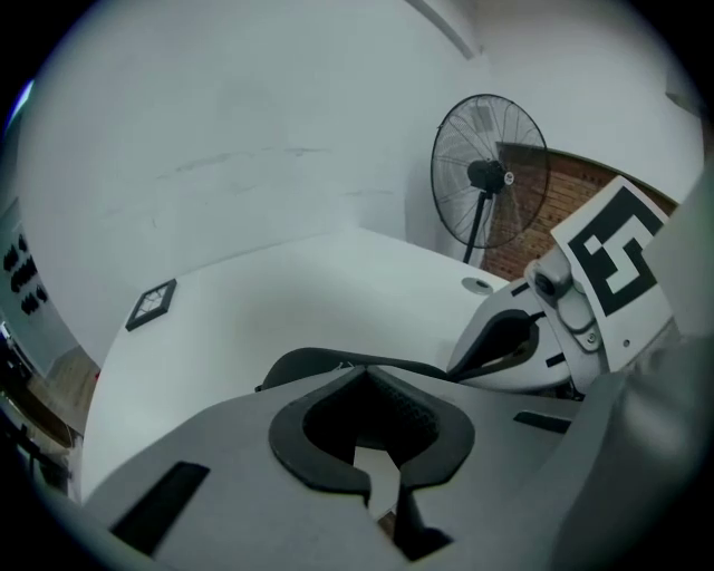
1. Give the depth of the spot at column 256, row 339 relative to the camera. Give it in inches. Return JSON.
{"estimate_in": 7.9}
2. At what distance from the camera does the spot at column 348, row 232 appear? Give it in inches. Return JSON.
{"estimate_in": 23.6}
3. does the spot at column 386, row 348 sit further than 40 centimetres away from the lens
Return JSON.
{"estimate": false}
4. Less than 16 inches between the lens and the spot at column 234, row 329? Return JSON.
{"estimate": true}
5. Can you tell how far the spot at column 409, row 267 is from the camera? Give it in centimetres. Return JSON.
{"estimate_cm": 37.7}
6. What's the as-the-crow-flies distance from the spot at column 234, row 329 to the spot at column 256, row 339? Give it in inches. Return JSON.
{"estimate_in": 1.9}
